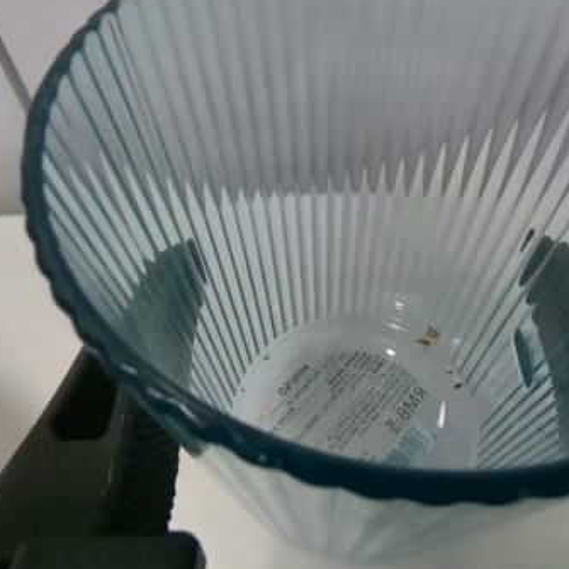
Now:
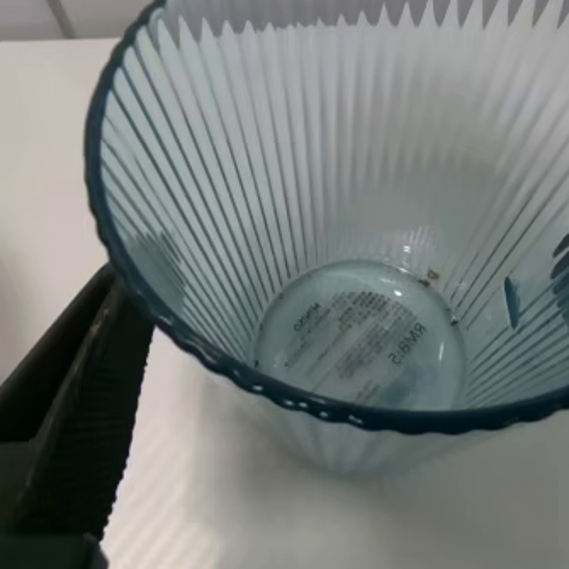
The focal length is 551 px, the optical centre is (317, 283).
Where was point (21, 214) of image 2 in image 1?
[46, 364]
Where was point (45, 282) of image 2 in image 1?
hidden
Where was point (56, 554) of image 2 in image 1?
on the gripper
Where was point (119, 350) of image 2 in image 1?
on the gripper
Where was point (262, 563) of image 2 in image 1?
out of view
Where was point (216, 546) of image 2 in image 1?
out of view
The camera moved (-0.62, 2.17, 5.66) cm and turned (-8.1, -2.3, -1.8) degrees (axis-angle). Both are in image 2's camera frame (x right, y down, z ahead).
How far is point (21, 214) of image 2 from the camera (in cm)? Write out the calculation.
In image 1: (46, 364)
Lens distortion: small
With the camera's turn undone = (46, 364) rotated by (8.1, 2.3, 1.8) degrees = (74, 277)
Parallax in y = 277 - 214 = 63 px
Pixels from centre = 277 - 283 = -6 px
Depth = (focal length * move down - pixels from centre * move ahead) / parallax = (551 * 2.17 - (-6) * 5.66) / 63 = (1195.67 - (-33.96)) / 63 = 1229.63 / 63 = 19.5 cm
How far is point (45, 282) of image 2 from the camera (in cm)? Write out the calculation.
In image 1: hidden, so can't triangulate
Estimated depth ~ 18.1 cm
